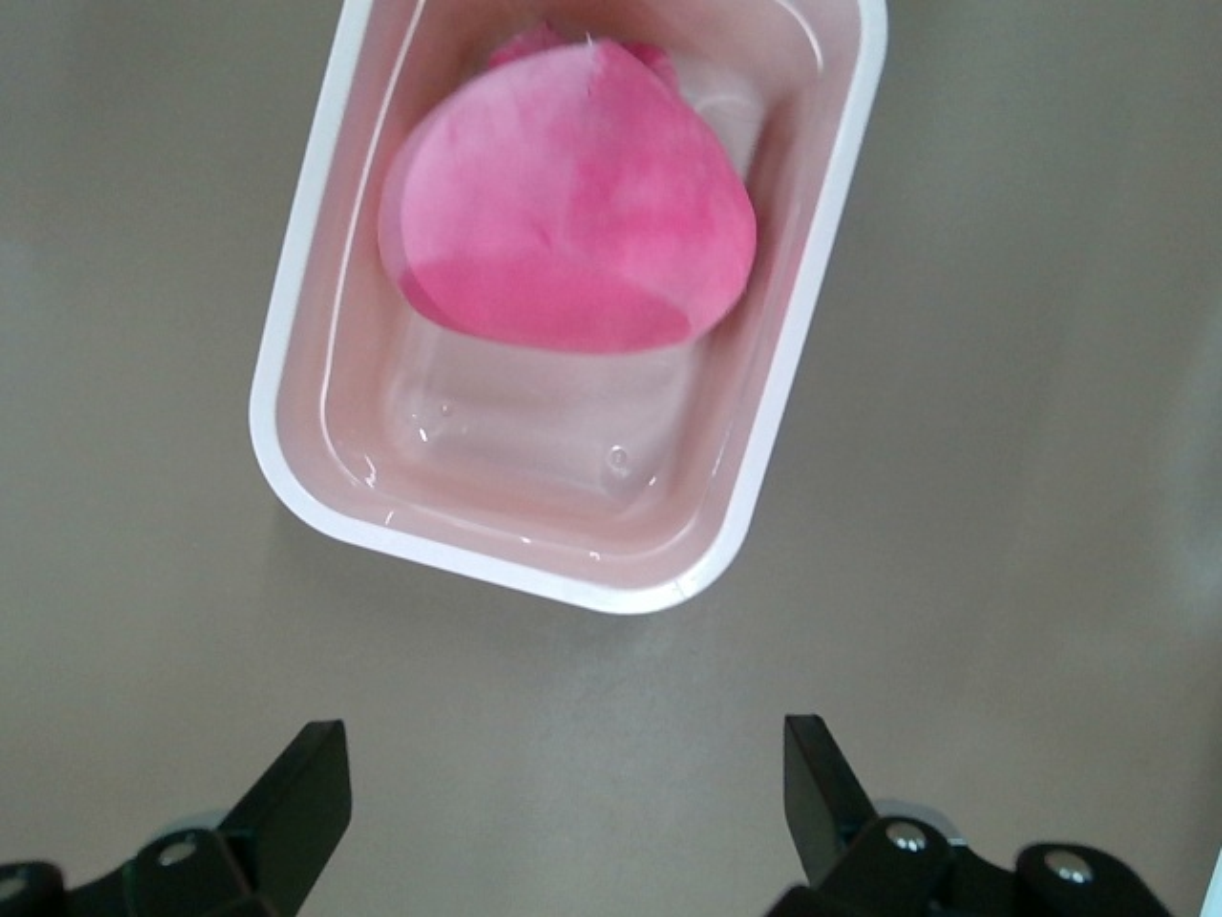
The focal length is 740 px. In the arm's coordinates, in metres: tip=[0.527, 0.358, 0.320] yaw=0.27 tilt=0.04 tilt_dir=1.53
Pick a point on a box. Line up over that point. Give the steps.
Box: pixel (579, 478)
Spot straight below the gripper: (586, 538)
Gap right in the image ≈ -0.005 m
Gap up in the image ≈ 0.026 m
Image right, in the arm's axes = (cos(yaw), sin(yaw)) = (cos(0.27), sin(0.27)) = (0.964, 0.267)
Image up, in the arm's axes = (-sin(yaw), cos(yaw)) = (-0.267, 0.964)
Move = gap right × image right + gap up × image up = -0.005 × (0.964, 0.267) + 0.026 × (-0.267, 0.964) = (-0.012, 0.024) m
New position = tip + move = (0.527, 0.358) + (-0.012, 0.024) = (0.515, 0.382) m
Distance to move = √((-0.012)² + 0.024²) = 0.027 m
Lined up already (within 0.02 m)? 0.027 ≥ 0.02, so no
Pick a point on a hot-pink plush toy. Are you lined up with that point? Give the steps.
Hot-pink plush toy: pixel (566, 209)
Spot straight below the gripper: (586, 538)
Gap right in the image ≈ -0.005 m
Gap up in the image ≈ 0.158 m
Image right, in the arm's axes = (cos(yaw), sin(yaw)) = (cos(0.27), sin(0.27)) = (0.964, 0.267)
Image up, in the arm's axes = (-sin(yaw), cos(yaw)) = (-0.267, 0.964)
Move = gap right × image right + gap up × image up = -0.005 × (0.964, 0.267) + 0.158 × (-0.267, 0.964) = (-0.047, 0.151) m
New position = tip + move = (0.527, 0.358) + (-0.047, 0.151) = (0.480, 0.509) m
Distance to move = √((-0.047)² + 0.151²) = 0.158 m
Lined up (within 0.02 m)? 0.158 ≥ 0.02, so no
